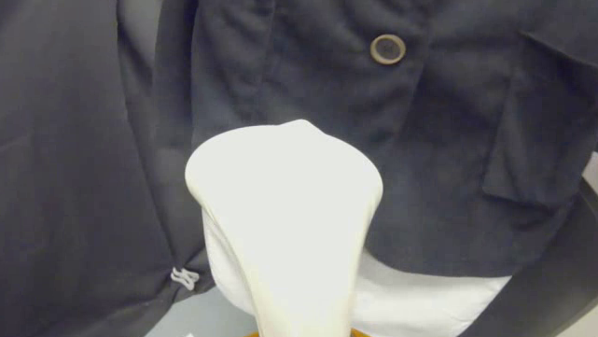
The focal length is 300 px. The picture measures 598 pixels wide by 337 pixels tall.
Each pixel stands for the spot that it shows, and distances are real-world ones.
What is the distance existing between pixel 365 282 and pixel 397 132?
0.155 meters

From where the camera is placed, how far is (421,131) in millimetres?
184

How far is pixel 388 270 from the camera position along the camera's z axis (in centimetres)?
23.5

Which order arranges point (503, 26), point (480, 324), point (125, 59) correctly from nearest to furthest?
point (503, 26) → point (480, 324) → point (125, 59)

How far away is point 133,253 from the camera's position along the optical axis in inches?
38.76

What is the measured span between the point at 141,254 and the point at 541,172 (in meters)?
1.224

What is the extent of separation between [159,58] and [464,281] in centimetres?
34.7

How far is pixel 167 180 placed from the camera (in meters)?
0.993

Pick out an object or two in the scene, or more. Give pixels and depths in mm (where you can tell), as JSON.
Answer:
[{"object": "white mannequin torso", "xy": [433, 312], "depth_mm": 237}, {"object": "dark buttoned jacket", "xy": [359, 61], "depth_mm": 186}, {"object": "patch pocket", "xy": [537, 125], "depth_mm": 151}, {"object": "white garment steamer", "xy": [288, 246]}]

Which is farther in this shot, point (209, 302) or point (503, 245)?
point (209, 302)

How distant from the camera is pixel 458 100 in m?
0.170

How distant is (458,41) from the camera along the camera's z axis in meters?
0.156

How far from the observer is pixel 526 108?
151 mm

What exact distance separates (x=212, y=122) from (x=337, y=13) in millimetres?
137

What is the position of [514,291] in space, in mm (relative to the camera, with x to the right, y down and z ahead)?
(216, 130, 216)

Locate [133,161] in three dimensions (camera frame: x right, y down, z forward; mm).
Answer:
(-539, -48, 881)

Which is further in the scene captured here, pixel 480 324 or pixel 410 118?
pixel 480 324

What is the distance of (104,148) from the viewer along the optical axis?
0.782 m
